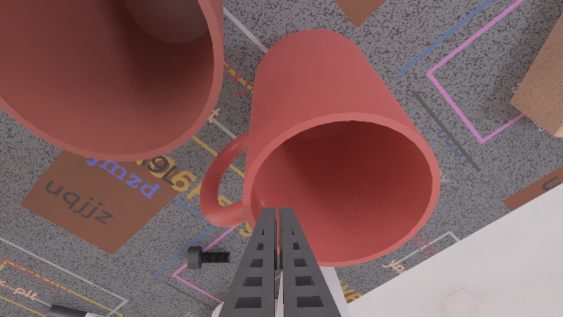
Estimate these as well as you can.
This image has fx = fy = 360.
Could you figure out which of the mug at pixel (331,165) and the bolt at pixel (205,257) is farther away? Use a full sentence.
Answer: In terms of distance to the camera, between the mug at pixel (331,165) and the bolt at pixel (205,257) the larger belongs to the bolt.
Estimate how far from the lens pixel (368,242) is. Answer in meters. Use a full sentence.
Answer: Pixel (368,242) is at a depth of 0.163 m.
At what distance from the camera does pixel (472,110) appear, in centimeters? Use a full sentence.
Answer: The distance from the camera to pixel (472,110) is 24.6 cm.
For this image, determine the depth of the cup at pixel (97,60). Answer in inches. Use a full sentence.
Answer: Seen from the camera, the cup at pixel (97,60) lies at a depth of 6.5 in.
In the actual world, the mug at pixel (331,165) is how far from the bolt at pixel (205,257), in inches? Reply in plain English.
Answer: Straight-line distance, the mug at pixel (331,165) to the bolt at pixel (205,257): 5.8 in.
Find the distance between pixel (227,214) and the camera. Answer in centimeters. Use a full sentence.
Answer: The distance from the camera to pixel (227,214) is 16.4 cm.
